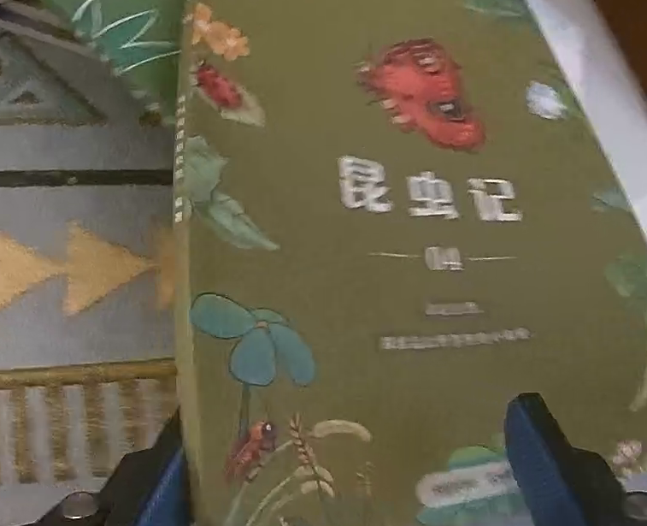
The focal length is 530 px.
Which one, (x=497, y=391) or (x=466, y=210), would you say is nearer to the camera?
(x=497, y=391)

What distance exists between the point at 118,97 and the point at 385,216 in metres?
0.10

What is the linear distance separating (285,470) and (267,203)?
0.209ft

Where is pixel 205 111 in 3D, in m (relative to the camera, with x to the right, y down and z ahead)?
(-0.031, -0.039, 0.129)

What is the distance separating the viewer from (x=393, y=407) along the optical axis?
0.12 metres

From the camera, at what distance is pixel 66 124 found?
152 millimetres

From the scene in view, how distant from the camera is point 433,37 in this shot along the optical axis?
19.1cm

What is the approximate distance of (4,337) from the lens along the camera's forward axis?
125mm

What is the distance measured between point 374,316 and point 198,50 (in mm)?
88

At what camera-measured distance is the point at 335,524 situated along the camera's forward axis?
10.6 centimetres

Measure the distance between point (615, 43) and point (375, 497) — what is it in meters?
0.48

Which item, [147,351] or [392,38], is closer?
[147,351]

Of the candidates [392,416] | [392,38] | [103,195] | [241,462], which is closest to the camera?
[241,462]

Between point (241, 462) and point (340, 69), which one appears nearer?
point (241, 462)

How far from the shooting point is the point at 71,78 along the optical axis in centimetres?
15.8

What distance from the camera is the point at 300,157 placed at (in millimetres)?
140

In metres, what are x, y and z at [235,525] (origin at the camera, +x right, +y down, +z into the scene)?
(-0.019, 0.053, 0.096)

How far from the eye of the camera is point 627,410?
137 millimetres

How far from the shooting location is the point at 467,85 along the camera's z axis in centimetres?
18.8

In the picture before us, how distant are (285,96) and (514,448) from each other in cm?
11.0

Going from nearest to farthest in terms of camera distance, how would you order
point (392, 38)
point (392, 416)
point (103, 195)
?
point (392, 416) → point (103, 195) → point (392, 38)

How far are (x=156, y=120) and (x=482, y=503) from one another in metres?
0.15

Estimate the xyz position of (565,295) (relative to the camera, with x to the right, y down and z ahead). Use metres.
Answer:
(0.081, 0.011, 0.163)
